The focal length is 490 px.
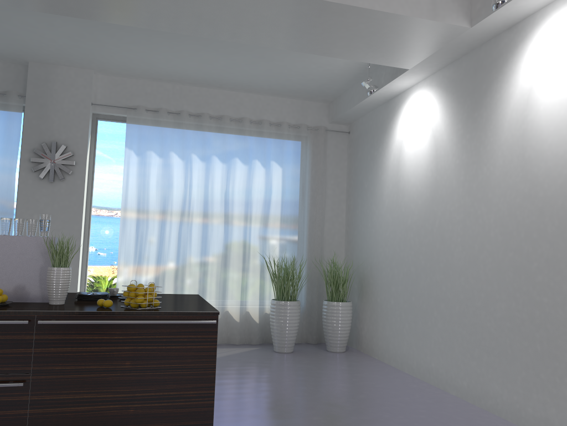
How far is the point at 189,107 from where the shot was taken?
6752 millimetres

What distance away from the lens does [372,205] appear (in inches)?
253

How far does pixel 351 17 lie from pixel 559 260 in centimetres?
246

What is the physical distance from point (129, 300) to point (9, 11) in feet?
11.2

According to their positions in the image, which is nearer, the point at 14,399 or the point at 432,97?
the point at 14,399

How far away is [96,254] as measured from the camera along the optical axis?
21.0ft

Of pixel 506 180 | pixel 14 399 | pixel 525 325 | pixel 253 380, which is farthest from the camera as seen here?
pixel 253 380

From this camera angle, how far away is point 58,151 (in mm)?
6061

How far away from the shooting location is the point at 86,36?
5312 mm

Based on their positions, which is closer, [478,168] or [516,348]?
[516,348]

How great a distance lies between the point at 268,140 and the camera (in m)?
6.93

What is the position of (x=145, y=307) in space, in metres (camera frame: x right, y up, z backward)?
(-0.90, -0.61, -3.22)

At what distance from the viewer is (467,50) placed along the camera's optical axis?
4.59 m

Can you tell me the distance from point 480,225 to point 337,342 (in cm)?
275

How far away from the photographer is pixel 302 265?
661cm

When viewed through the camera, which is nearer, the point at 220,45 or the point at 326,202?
the point at 220,45

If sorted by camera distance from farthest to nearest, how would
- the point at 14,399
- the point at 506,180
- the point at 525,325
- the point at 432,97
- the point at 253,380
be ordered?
the point at 432,97, the point at 253,380, the point at 506,180, the point at 525,325, the point at 14,399

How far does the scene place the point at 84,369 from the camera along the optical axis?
117 inches

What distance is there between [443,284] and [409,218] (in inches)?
37.7

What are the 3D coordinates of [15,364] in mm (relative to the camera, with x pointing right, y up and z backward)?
(-1564, -880, -2863)

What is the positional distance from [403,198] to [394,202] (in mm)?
208

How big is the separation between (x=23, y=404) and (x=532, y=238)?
144 inches

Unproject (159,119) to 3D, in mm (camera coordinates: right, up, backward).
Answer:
(-1647, 1242, -6534)
